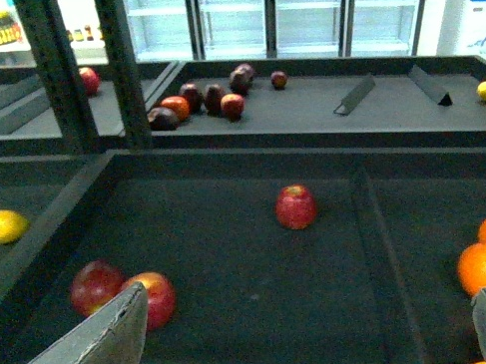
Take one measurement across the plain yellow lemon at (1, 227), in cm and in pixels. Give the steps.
Actual span ~ 6.9 cm
Edges: (1, 209), (1, 244)
Apparent span = 244 - 209 = 35 px
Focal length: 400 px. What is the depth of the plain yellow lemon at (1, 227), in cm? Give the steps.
Depth = focal length * actual span / apparent span = 400 * 6.9 / 35 = 78.9 cm
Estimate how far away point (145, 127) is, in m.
0.97
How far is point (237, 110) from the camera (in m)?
1.23
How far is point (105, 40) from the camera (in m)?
0.85
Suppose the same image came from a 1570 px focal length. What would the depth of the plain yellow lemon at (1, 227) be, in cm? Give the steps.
Depth = focal length * actual span / apparent span = 1570 * 6.9 / 35 = 309.5 cm
